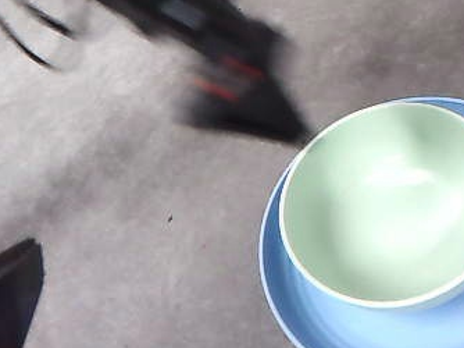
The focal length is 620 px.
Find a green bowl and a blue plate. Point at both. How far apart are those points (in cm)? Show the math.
Green bowl: at (395, 198), depth ≈ 42.7 cm
Blue plate: at (450, 345), depth ≈ 35.9 cm
Gap in the image plane ≈ 7.6 cm
Depth gap = 42.7 - 35.9 = 6.8 cm
Total distance = √(gap in the image plane² + depth gap²) = √(7.6² + 6.8²) = 10.2 cm
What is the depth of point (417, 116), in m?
0.402
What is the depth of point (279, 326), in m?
0.408
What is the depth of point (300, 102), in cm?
51.7
